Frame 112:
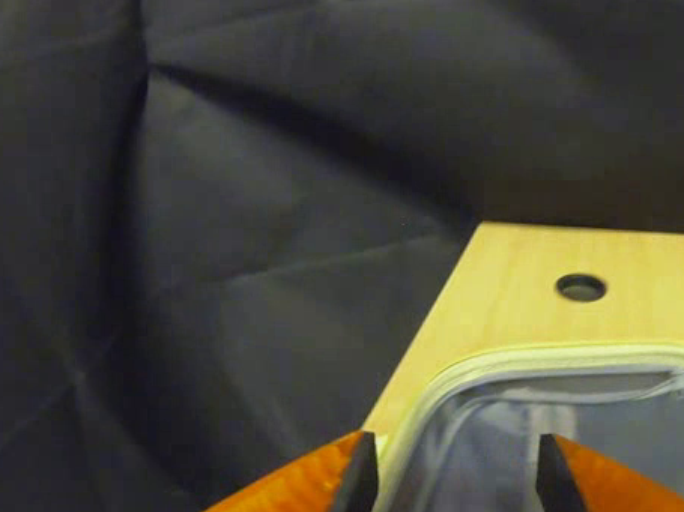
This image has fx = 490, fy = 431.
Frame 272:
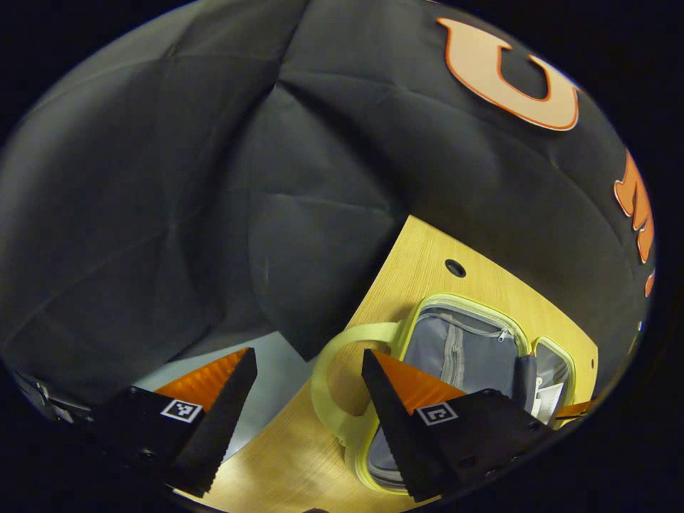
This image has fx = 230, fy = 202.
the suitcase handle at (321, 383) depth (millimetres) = 181
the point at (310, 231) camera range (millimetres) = 606
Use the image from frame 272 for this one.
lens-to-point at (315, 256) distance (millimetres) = 655
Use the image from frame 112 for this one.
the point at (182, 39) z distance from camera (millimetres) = 552
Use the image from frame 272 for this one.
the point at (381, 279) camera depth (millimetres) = 373
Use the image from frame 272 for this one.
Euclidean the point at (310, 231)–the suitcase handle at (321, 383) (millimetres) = 480
